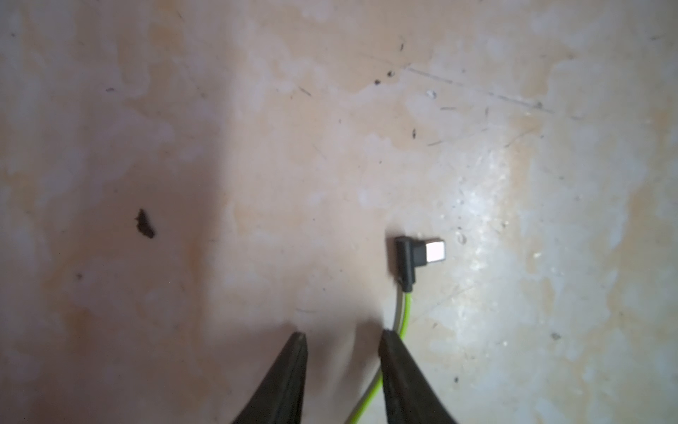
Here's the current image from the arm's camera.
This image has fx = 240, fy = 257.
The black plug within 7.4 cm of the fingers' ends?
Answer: yes
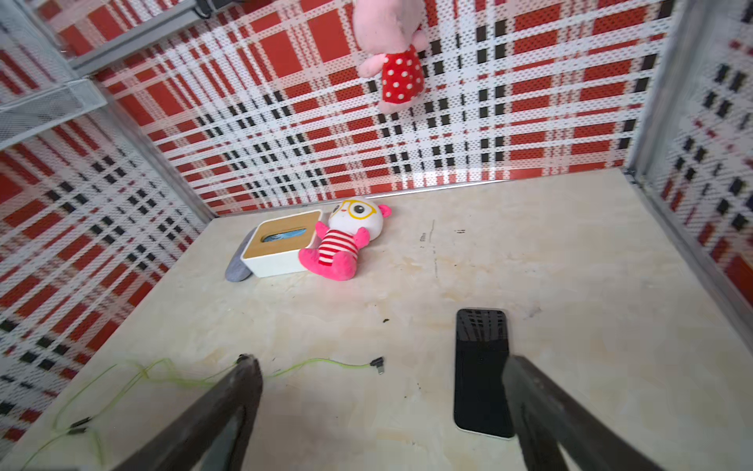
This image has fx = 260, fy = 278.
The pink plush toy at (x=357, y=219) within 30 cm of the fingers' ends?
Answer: no
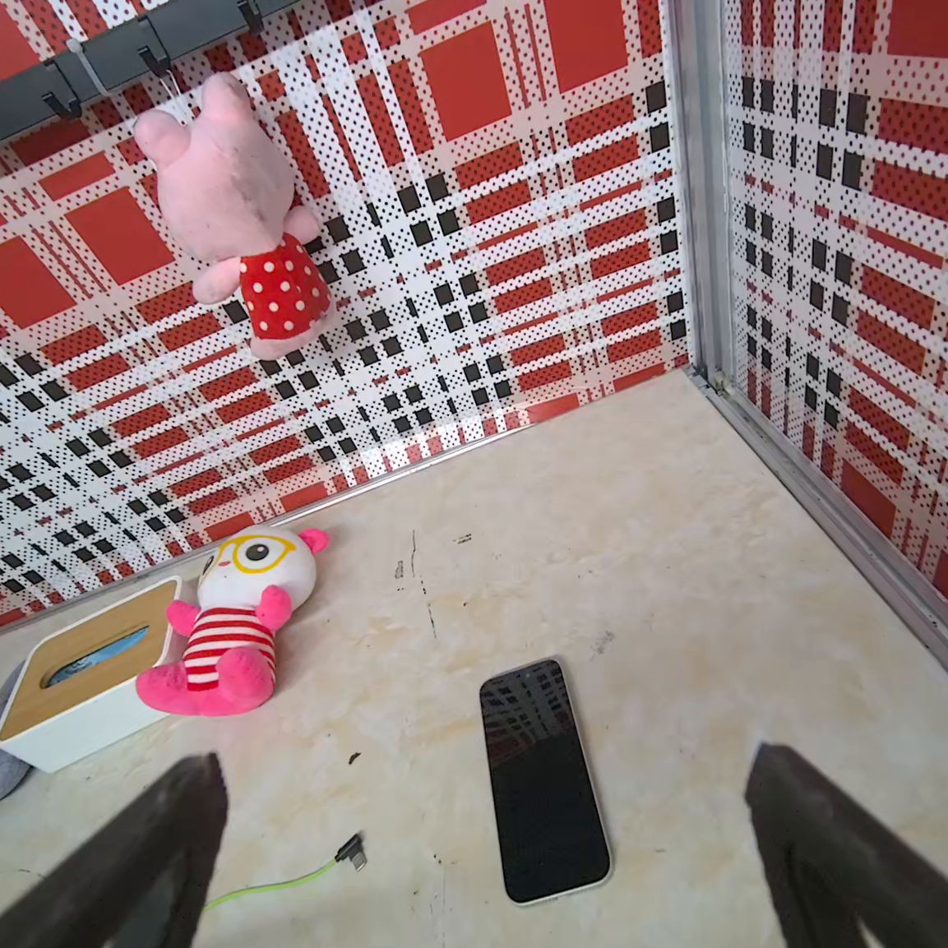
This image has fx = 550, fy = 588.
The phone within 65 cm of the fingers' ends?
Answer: yes
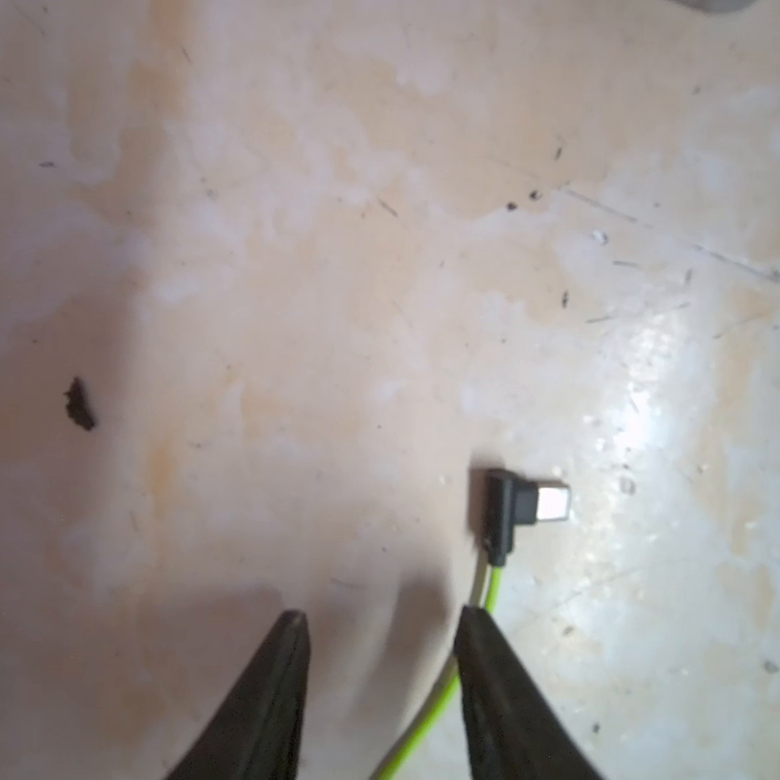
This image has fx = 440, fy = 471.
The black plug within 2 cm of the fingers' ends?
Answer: no
